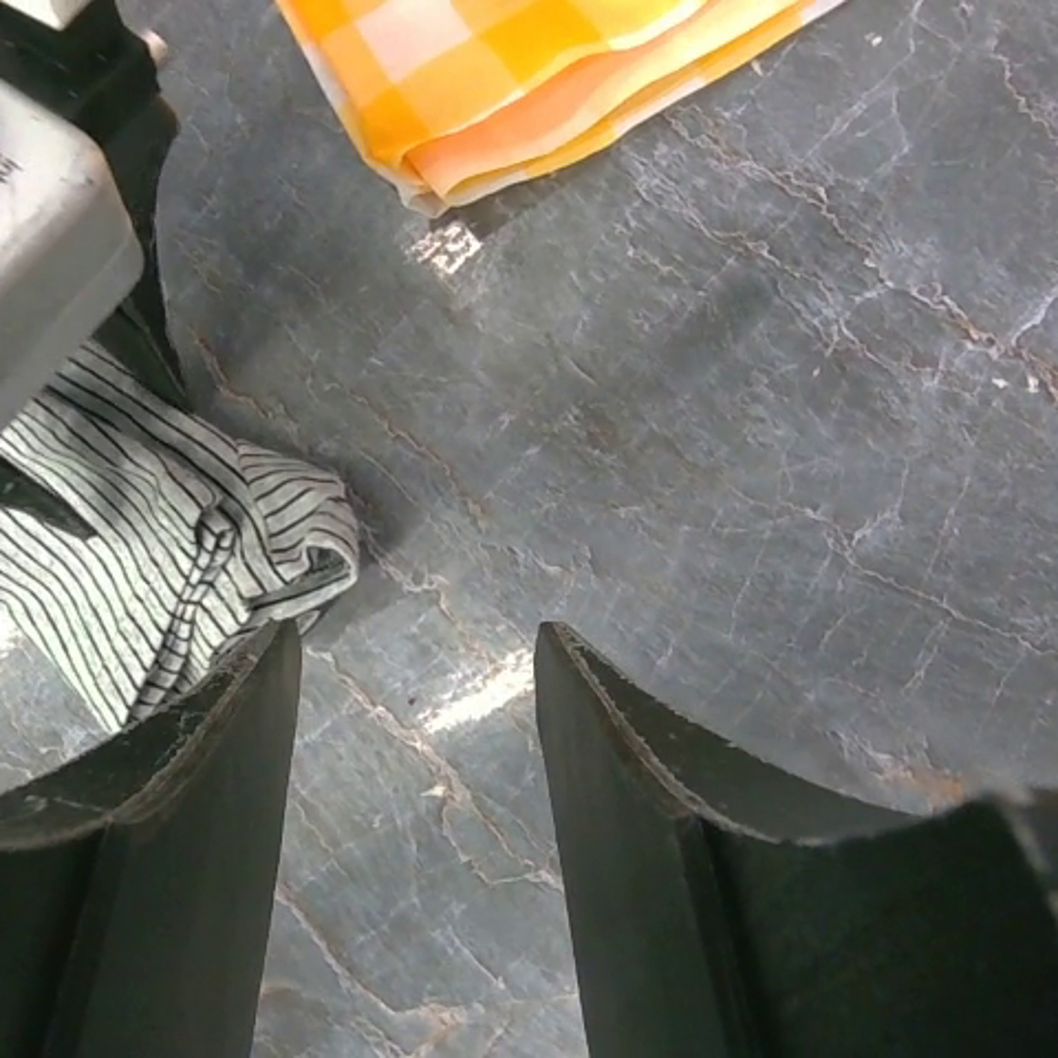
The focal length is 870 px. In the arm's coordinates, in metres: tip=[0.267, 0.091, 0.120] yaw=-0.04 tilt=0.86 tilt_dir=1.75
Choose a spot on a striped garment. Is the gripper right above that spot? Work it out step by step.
Striped garment: pixel (223, 538)
Spot straight below the gripper: (509, 591)
Gap right in the image ~ -0.076 m
Gap up in the image ~ 0.016 m
Image right, in the arm's axes = (cos(yaw), sin(yaw)) = (cos(-0.04), sin(-0.04)) = (0.999, -0.040)
Image up, in the arm's axes = (-sin(yaw), cos(yaw)) = (0.040, 0.999)
Move = gap right * image right + gap up * image up = -0.076 * (0.999, -0.040) + 0.016 * (0.040, 0.999) = (-0.075, 0.019) m
Target = tip + move = (0.267, 0.091) + (-0.075, 0.019) = (0.192, 0.110) m
Distance to move = sqrt((-0.075)**2 + 0.019**2) = 0.077 m
Lined up (within 0.02 m)? 0.077 >= 0.02, so no
